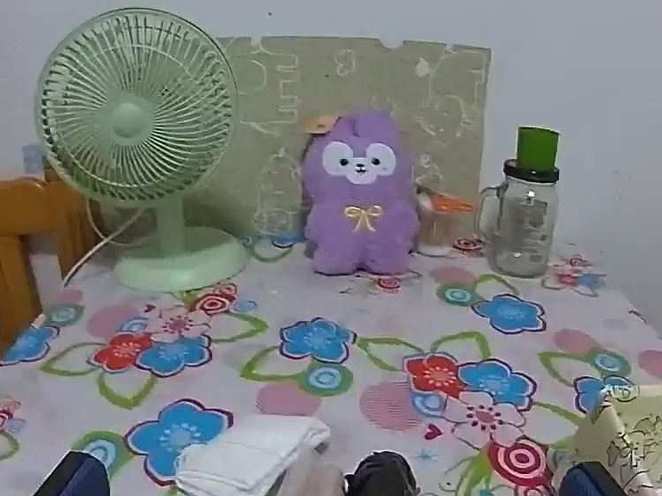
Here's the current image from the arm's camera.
20cm wide hole, the purple plush toy near <361, 222> pass or not
Write 1 for yes and 0 for no.

1

what is distance of the white cloth near <229, 471> to the camera

32.0cm.

Nearer to camera: the purple plush toy near <361, 222>, or the green desk fan near <136, 94>?

It looks like the green desk fan is nearer.

